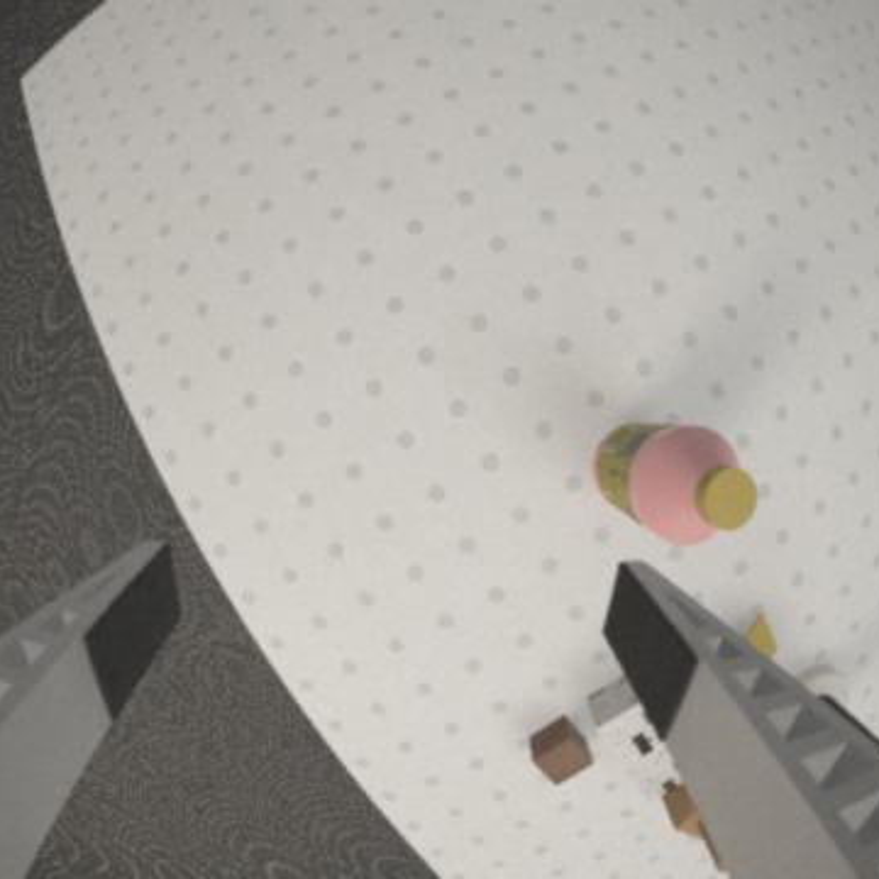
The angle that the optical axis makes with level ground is 85°.
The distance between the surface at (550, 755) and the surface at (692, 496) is 0.26 meters.
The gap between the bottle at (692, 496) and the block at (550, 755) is 0.18 meters.
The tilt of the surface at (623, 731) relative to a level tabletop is 1°.
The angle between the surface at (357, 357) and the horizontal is 0°.
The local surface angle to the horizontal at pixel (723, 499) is 0°.
